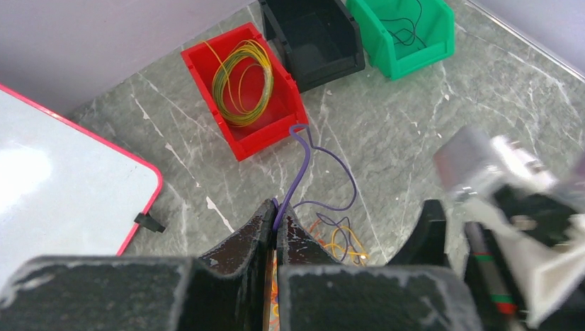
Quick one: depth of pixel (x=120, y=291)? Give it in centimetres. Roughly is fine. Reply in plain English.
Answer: In this image, the depth of pixel (x=120, y=291) is roughly 3cm.
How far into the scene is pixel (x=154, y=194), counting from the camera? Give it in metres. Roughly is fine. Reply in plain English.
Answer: Along the camera's viewing axis, pixel (x=154, y=194) is 0.41m out.
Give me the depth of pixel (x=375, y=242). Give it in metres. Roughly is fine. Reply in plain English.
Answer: Pixel (x=375, y=242) is at a depth of 0.42m.
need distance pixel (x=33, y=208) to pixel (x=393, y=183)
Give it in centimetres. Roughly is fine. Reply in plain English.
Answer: Going straight from pixel (x=33, y=208) to pixel (x=393, y=183) covers 46cm.
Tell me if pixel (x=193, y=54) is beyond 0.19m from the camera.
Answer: yes
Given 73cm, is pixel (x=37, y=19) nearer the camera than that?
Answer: yes
